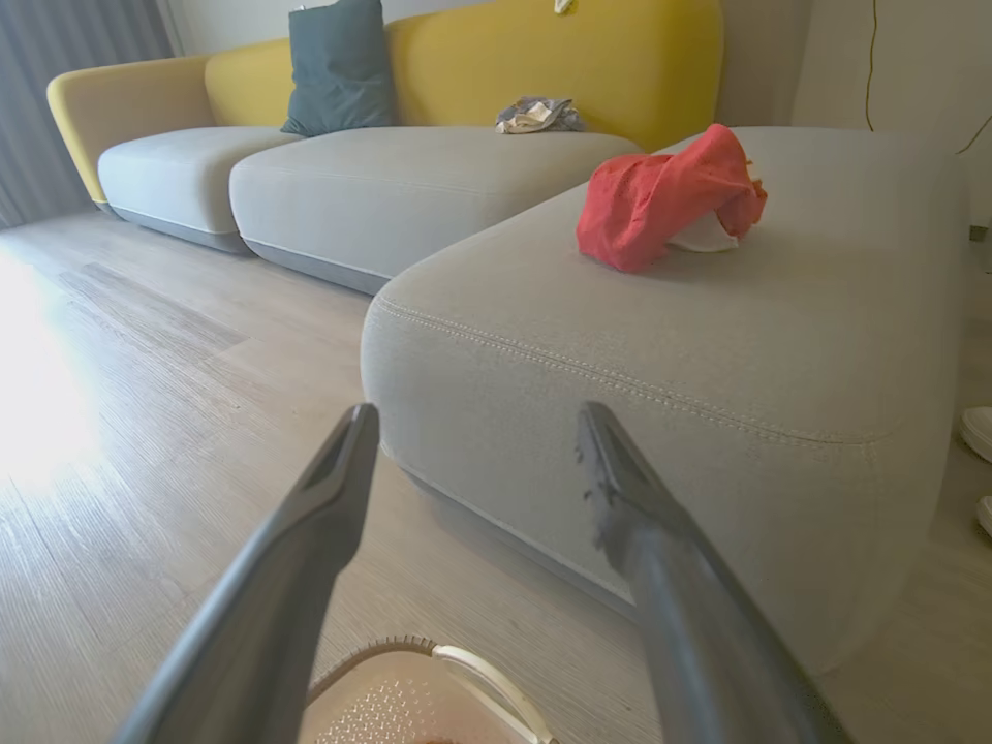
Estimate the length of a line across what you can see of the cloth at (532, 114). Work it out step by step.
Actual size ≈ 18.7 cm
Edges: (498, 116), (577, 113)
Size in the image = √((577 − 498)² + (116 − 113)²) = 79 px
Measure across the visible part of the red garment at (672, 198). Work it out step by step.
Actual size ≈ 16.0 cm
Edges: (576, 231), (748, 173)
Size in the image = √((748 − 576)² + (231 − 173)²) = 182 px
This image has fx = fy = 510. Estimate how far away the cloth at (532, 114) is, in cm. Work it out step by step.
Distance from the camera = focal length × actual size ÷ size in the image = 510 × 18.7 ÷ 79 = 120.7 cm
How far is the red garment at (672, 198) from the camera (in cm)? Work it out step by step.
Distance from the camera = focal length × actual size ÷ size in the image = 510 × 16.0 ÷ 182 = 44.8 cm
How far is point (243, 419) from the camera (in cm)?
96.3
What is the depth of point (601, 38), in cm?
118.3
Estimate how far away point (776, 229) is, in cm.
54.9
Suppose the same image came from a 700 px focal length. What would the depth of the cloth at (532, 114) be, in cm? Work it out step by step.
Distance from the camera = focal length × actual size ÷ size in the image = 700 × 18.7 ÷ 79 = 165.7 cm
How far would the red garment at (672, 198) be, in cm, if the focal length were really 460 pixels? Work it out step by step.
Distance from the camera = focal length × actual size ÷ size in the image = 460 × 16.0 ÷ 182 = 40.4 cm
